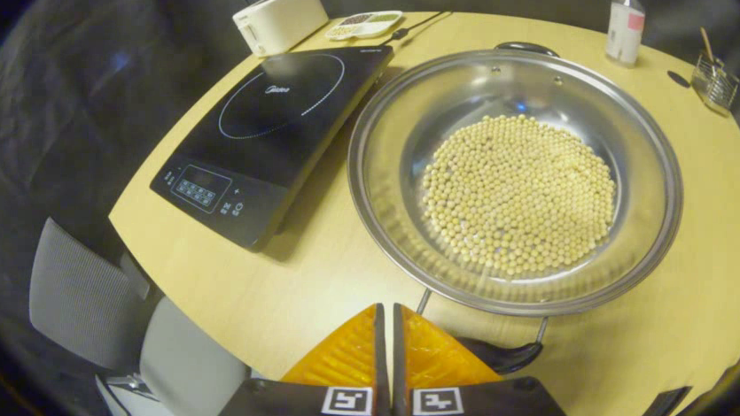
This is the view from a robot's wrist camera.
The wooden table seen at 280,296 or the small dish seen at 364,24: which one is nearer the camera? The wooden table, by the look of it.
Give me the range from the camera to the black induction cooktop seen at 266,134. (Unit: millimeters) 284 mm from the camera.
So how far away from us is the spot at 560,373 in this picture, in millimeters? The camera is 145 mm from the spot at 560,373.
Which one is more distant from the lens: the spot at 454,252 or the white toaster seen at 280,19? The white toaster seen at 280,19 lies farther out.
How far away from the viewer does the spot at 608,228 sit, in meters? 0.183 m from the camera.
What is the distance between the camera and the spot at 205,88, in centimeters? Estimated at 68.2 cm.
